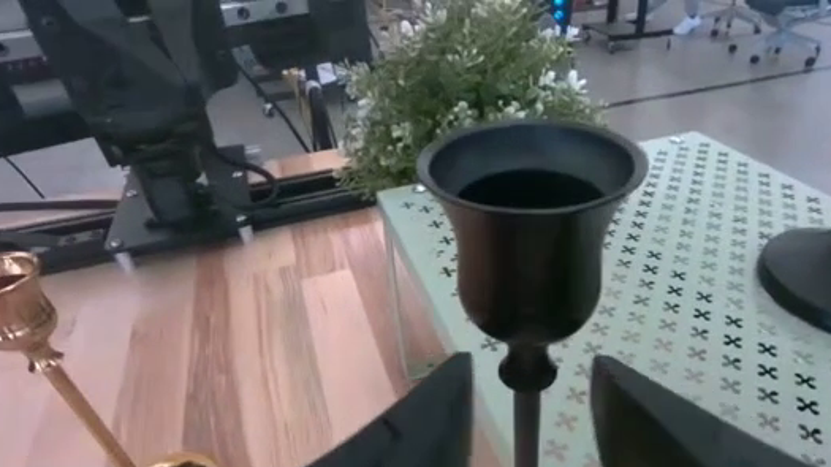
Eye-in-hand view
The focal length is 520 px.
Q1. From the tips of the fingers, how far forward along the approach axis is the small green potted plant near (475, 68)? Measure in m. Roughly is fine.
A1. Still 0.23 m.

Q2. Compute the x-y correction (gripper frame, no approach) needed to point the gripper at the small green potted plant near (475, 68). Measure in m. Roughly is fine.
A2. Shift 0.02 m left and 0.07 m up.

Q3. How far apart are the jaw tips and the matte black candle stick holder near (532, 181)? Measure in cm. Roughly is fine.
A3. Distance is 4 cm.

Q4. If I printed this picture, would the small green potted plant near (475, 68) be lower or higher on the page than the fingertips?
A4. The small green potted plant near (475, 68) is higher in the picture.

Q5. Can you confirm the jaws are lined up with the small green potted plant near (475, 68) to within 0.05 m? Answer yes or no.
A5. No

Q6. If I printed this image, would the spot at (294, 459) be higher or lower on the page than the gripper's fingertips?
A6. In the image, the spot at (294, 459) appears lower than the gripper's fingertips.

